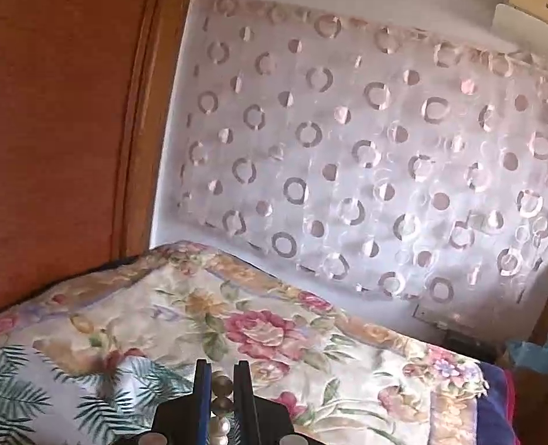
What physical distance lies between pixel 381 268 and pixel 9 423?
1898 mm

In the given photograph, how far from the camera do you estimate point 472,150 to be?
5.447ft

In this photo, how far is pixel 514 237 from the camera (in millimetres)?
1629

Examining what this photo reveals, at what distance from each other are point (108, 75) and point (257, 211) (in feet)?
4.157

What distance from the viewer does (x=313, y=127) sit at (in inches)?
76.33

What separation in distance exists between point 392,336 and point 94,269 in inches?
43.74

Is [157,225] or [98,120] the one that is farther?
[157,225]

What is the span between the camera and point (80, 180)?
1050 millimetres

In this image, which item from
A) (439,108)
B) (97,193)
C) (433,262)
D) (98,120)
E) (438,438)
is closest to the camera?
(438,438)

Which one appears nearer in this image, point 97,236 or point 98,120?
point 98,120

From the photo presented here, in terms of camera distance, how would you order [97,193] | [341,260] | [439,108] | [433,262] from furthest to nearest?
[341,260]
[433,262]
[439,108]
[97,193]

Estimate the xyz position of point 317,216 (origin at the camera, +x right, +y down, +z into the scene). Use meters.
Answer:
(0.243, -0.037, 2.019)

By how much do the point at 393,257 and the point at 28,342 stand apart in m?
1.755

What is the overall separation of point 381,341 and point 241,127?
4.710 ft

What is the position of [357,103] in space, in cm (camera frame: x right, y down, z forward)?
(45.7, -64.2, 183.3)

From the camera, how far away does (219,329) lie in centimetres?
101.6

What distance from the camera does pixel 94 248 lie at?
1.190 m

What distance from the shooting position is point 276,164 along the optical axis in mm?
2047

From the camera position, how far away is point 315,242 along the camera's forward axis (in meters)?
2.045

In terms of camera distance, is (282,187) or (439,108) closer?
(439,108)

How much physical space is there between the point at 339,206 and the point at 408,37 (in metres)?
1.042

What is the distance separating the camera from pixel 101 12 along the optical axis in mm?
887

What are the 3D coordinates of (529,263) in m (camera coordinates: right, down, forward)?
(1.414, 0.147, 1.610)
